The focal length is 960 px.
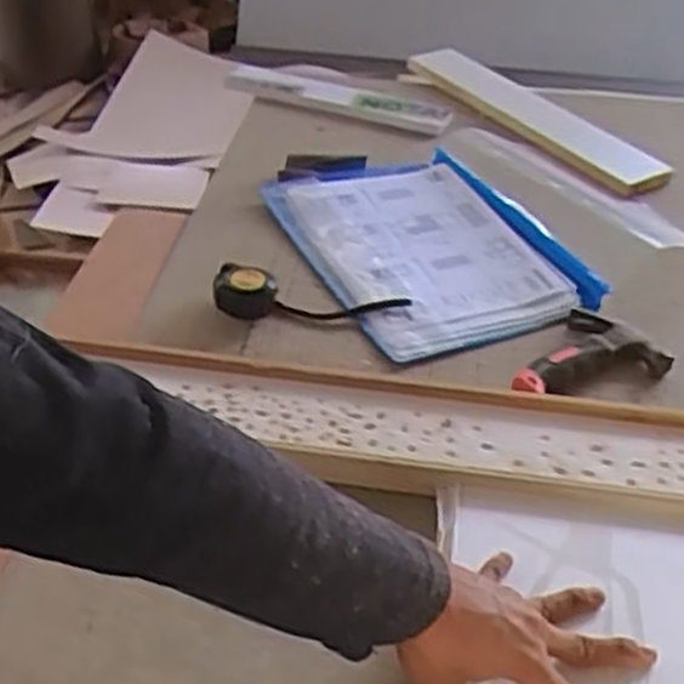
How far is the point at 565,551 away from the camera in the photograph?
0.724 meters

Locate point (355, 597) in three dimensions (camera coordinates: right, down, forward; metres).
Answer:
(0.008, 0.141, 0.536)

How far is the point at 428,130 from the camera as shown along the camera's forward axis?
4.327ft

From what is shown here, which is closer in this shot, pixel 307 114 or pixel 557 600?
pixel 557 600

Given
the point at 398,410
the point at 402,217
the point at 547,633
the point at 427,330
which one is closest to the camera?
the point at 547,633

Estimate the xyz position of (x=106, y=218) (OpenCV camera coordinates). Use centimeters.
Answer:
(-57.7, -30.1, 232.4)

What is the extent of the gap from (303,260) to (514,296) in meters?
0.233

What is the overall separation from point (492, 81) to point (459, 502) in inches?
32.83

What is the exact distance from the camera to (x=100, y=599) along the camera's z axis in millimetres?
674

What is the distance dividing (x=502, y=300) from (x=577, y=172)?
30.4 centimetres

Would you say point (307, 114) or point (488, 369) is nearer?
point (488, 369)

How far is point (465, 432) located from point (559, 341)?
168 millimetres

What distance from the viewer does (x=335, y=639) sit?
57.2 centimetres

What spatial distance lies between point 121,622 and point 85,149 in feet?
6.984

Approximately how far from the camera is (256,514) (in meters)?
0.480

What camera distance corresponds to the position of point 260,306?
0.947m

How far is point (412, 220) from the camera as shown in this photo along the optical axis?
111.7 cm

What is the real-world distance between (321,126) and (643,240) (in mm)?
494

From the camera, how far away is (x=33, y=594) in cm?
68.0

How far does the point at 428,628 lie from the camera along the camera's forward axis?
0.578m

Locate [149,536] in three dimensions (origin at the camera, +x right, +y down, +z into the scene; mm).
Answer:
(-88, 89, 441)

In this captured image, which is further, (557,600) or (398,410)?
(398,410)

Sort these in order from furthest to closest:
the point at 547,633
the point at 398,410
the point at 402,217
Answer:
the point at 402,217 → the point at 398,410 → the point at 547,633
